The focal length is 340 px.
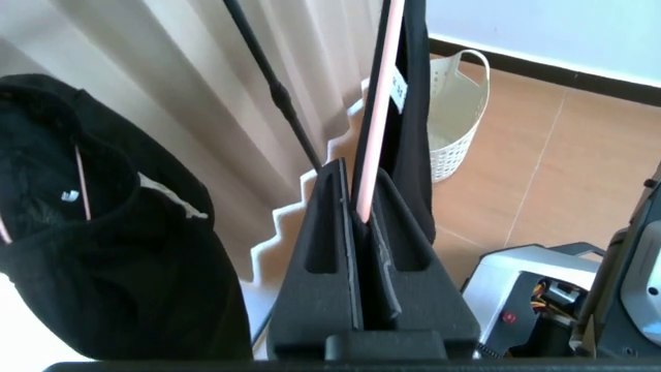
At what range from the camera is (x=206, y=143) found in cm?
94.1

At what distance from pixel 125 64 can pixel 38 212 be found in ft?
1.304

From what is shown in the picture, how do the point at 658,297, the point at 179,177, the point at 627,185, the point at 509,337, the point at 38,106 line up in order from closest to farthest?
the point at 658,297
the point at 38,106
the point at 179,177
the point at 509,337
the point at 627,185

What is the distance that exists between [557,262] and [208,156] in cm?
102.6

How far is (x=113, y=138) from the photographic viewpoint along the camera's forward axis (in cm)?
47.1

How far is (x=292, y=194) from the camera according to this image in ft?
4.607

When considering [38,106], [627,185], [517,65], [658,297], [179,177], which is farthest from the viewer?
[517,65]

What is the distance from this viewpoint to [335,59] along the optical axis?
122.8cm

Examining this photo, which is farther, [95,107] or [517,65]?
[517,65]

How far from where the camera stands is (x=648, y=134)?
4.082 ft

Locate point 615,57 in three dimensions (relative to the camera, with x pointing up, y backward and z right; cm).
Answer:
(48.0, -123.4, 107.3)

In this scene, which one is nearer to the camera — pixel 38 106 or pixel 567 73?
pixel 38 106

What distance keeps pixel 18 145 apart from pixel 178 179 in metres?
0.250

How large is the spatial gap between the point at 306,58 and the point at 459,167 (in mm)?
772

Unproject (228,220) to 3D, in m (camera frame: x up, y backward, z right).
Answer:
(-0.119, -1.172, -0.341)

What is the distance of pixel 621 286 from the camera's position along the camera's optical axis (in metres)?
0.351

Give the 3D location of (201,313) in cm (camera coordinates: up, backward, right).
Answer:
(-18.2, -47.8, -17.8)

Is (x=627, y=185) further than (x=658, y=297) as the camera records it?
Yes

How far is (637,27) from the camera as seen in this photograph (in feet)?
3.691

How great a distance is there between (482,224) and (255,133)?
88.7 cm

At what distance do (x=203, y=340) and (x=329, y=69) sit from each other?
0.957m

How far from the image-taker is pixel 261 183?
1241 mm

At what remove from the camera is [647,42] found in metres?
1.147
